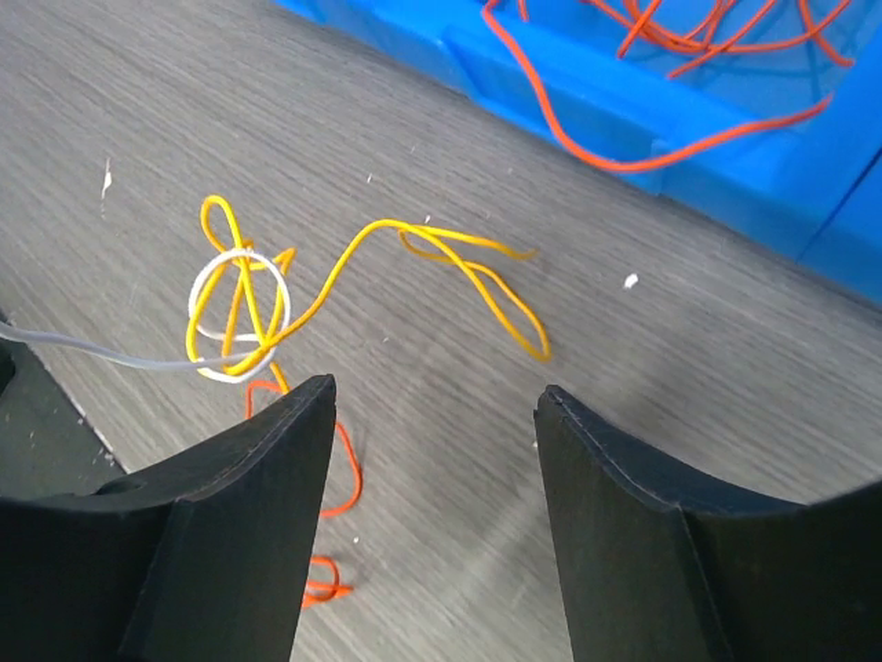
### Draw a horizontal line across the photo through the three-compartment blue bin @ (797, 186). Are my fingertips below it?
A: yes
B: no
A

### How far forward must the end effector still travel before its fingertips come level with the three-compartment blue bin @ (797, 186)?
12 mm.

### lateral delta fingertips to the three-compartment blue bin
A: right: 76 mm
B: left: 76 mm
A

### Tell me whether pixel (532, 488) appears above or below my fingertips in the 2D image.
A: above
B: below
B

